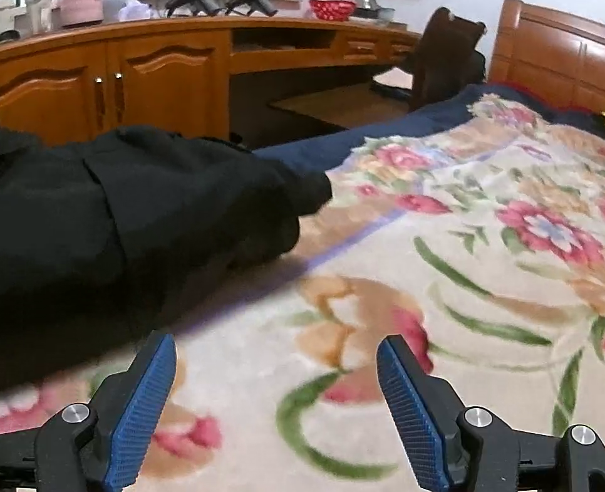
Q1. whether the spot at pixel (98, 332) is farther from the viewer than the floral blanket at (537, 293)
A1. No

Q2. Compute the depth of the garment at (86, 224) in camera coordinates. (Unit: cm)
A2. 23.9 centimeters

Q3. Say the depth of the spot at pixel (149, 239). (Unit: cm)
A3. 26.1 centimeters

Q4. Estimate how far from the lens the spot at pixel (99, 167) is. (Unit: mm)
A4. 276 millimeters

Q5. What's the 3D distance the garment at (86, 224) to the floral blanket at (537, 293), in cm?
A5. 46.3 centimeters

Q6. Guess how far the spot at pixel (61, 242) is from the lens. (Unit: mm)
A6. 225 millimeters

